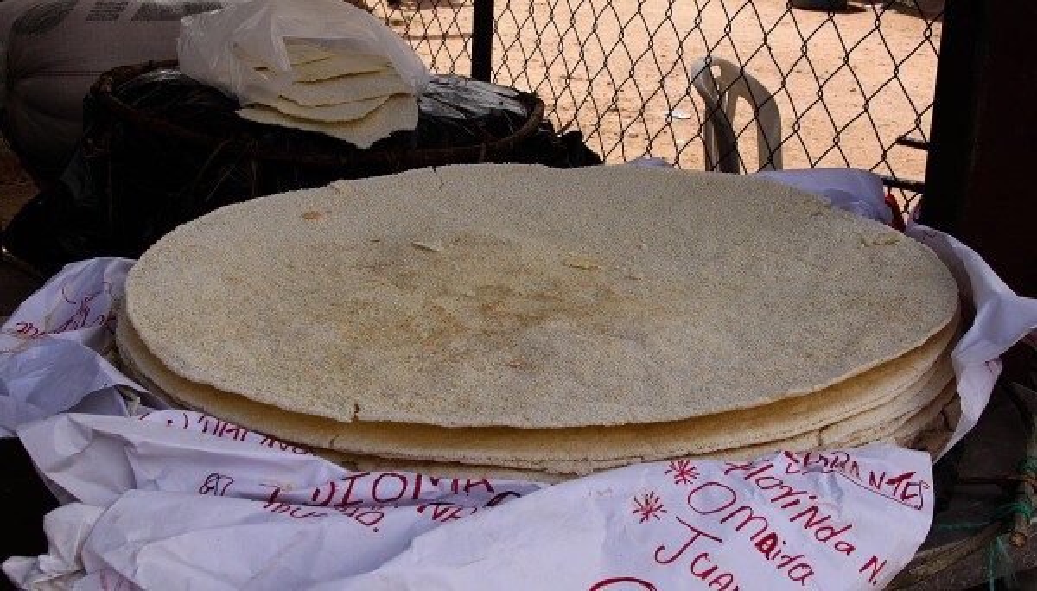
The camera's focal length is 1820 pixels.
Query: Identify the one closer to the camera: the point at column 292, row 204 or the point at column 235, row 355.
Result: the point at column 235, row 355
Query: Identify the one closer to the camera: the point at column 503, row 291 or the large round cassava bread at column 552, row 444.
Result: the large round cassava bread at column 552, row 444
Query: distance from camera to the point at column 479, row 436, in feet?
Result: roughly 5.3 feet
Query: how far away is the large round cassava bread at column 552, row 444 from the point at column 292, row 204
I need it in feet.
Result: roughly 2.2 feet
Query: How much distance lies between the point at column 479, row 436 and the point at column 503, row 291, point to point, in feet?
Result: roughly 1.0 feet
